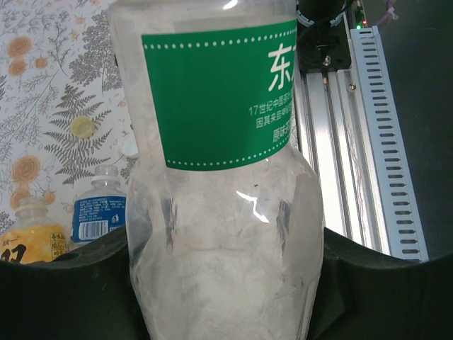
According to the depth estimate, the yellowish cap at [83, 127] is 15 inches from the camera.
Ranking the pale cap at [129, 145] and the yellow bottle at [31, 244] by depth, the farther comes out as the pale cap.
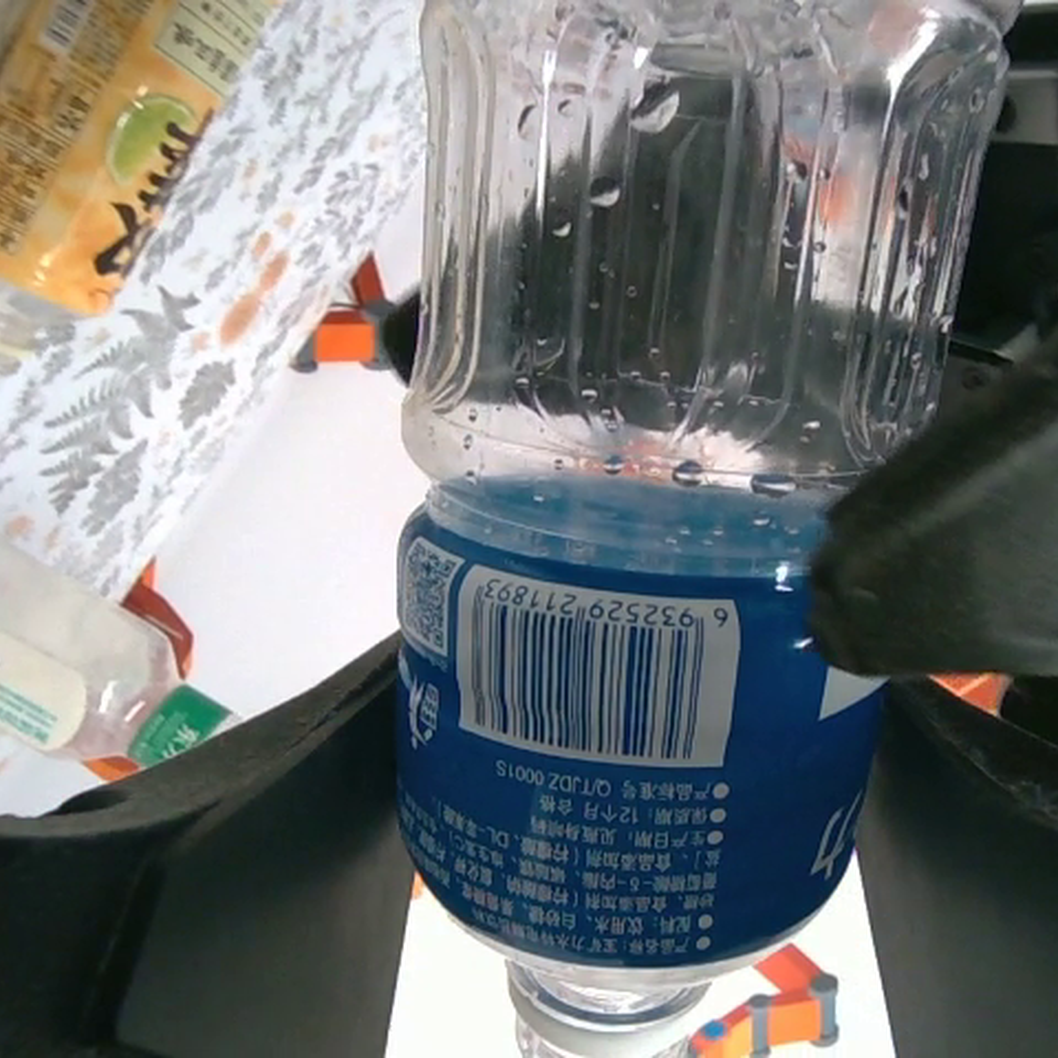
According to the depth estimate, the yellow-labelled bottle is 12 inches from the camera.
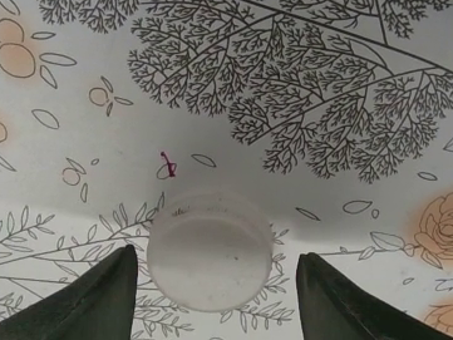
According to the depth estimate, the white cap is 6 inches from the camera.
